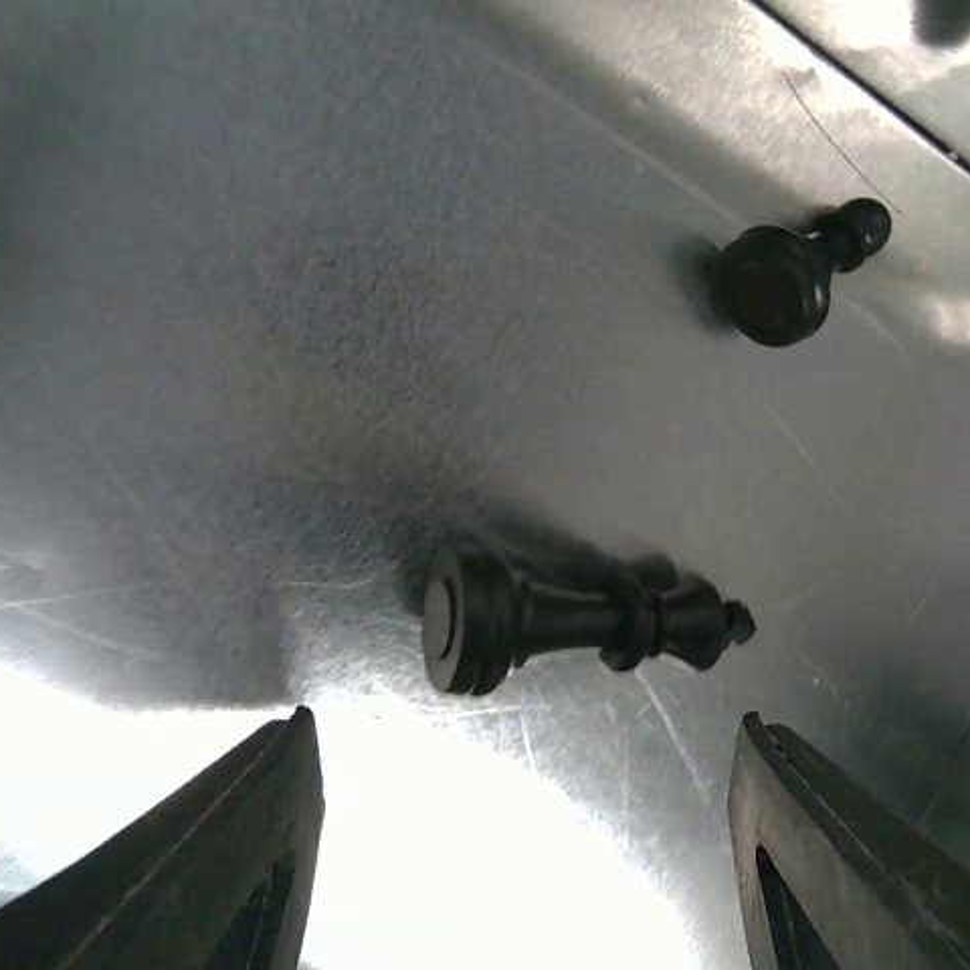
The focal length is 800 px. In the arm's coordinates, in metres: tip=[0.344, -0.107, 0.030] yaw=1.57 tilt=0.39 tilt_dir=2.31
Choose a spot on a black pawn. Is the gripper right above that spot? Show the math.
Black pawn: at (774, 271)
Spot straight below the gripper: (488, 691)
Offset right in the image ≈ 0.037 m
Offset up in the image ≈ 0.059 m
Image right, in the arm's axes = (cos(yaw), sin(yaw)) = (cos(1.57), sin(1.57)) = (0.001, 1.000)
Image up, in the arm's axes = (-sin(yaw), cos(yaw)) = (-1.000, 0.001)
Move = offset right * image right + offset up * image up = 0.037 * (0.001, 1.000) + 0.059 * (-1.000, 0.001) = (-0.059, 0.037) m
Goal = tip + move = (0.344, -0.107) + (-0.059, 0.037) = (0.285, -0.070) m
Distance to move = sqrt((-0.059)^2 + 0.037^2) = 0.070 m
Lined up (within 0.02 m)? 0.070 >= 0.02, so no
